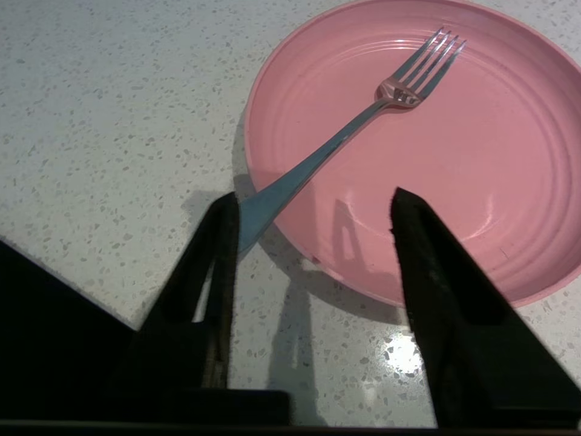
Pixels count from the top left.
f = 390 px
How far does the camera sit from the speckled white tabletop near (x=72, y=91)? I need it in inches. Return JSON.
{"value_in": 9.7}
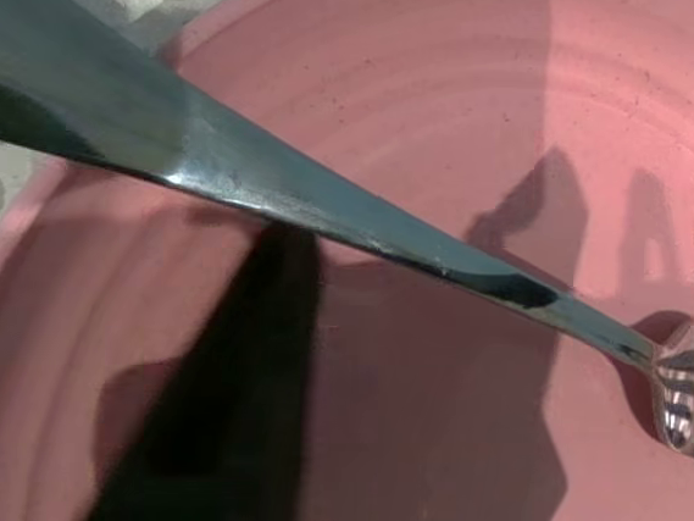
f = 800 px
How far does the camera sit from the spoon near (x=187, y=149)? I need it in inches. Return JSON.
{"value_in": 3.9}
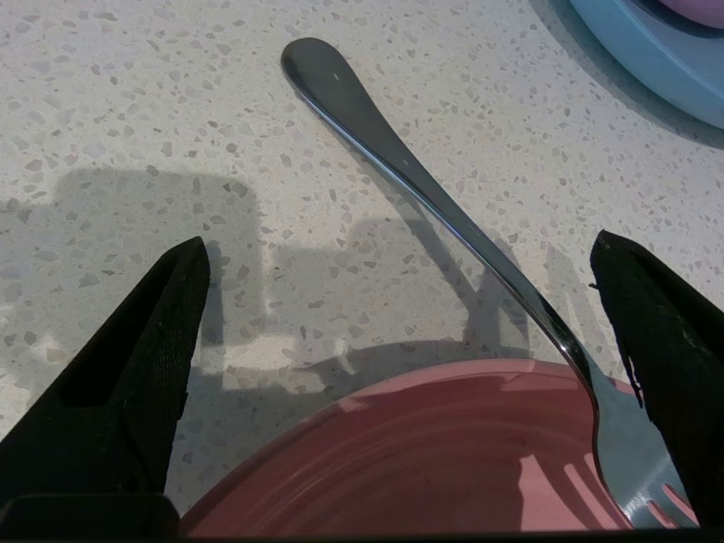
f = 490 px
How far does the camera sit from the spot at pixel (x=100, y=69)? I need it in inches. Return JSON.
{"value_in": 5.3}
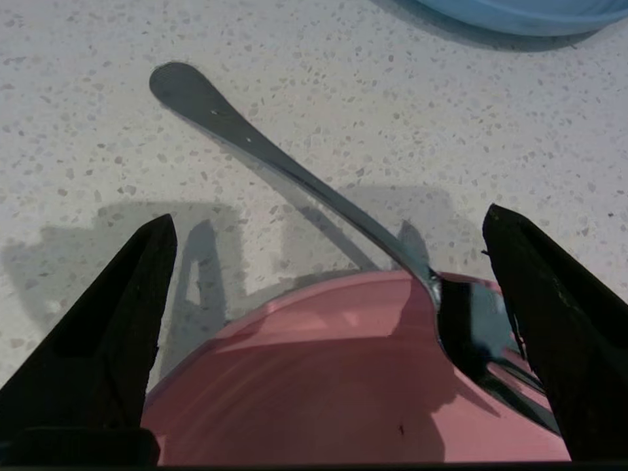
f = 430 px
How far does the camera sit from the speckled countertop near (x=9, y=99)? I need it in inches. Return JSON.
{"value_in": 6.0}
